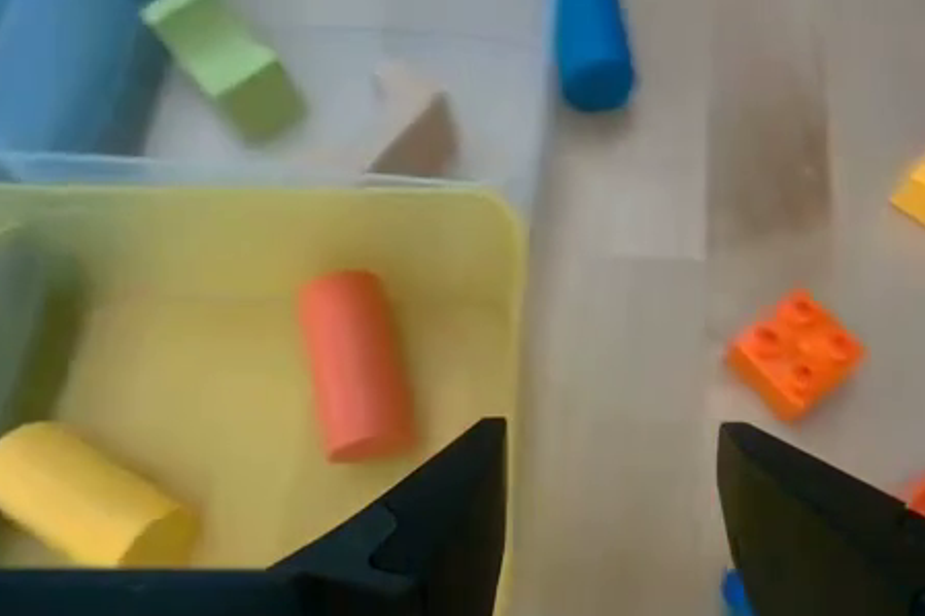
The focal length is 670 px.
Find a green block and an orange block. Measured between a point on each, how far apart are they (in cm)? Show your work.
Green block: at (233, 69), depth ≈ 26.0 cm
Orange block: at (792, 353), depth ≈ 21.9 cm
Gap in the image plane ≈ 23.1 cm
Depth gap = 26.0 - 21.9 = 4.1 cm
Straight-line distance = √(gap in the image plane² + depth gap²) = √(23.1² + 4.1²) = 23.5 cm
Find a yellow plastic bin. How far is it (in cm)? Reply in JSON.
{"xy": [184, 394], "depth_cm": 24.5}
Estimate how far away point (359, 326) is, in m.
0.22
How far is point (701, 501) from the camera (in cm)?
22.4
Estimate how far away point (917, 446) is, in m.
0.23
